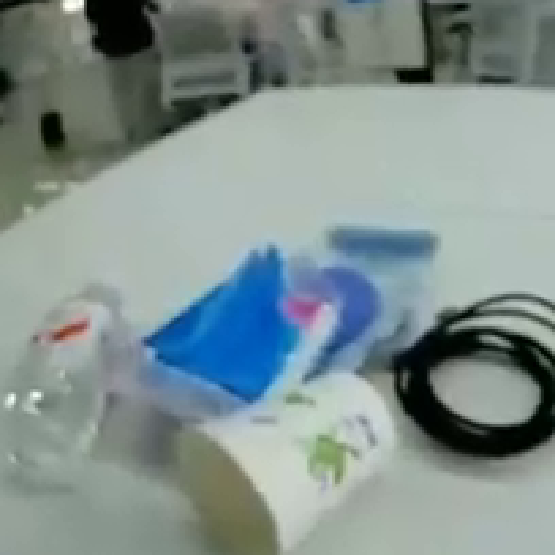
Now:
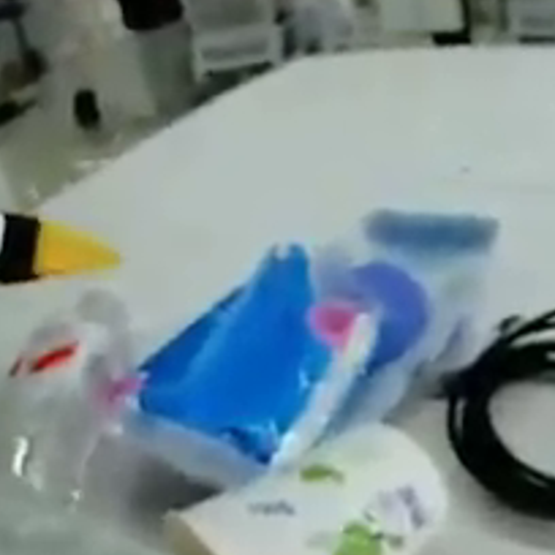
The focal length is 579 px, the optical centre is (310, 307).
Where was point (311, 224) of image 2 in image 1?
[282, 233]
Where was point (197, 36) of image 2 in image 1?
[166, 64]
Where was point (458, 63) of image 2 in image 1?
[418, 100]
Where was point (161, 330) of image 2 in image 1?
[153, 320]
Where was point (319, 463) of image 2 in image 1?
[298, 393]
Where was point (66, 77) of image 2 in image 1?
[33, 97]
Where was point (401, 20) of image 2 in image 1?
[366, 55]
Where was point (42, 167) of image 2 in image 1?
[7, 184]
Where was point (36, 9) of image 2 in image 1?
[6, 27]
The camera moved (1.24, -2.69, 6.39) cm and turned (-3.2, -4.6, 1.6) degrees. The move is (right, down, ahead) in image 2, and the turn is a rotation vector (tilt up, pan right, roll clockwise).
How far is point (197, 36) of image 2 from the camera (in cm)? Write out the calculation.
Match in image 1: (166, 64)
Lens distortion: too large to triangulate
Depth by eye: about 270.4 cm
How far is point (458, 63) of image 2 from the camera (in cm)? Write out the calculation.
Match in image 1: (418, 100)
Lens distortion: too large to triangulate
Depth by eye: about 84.9 cm
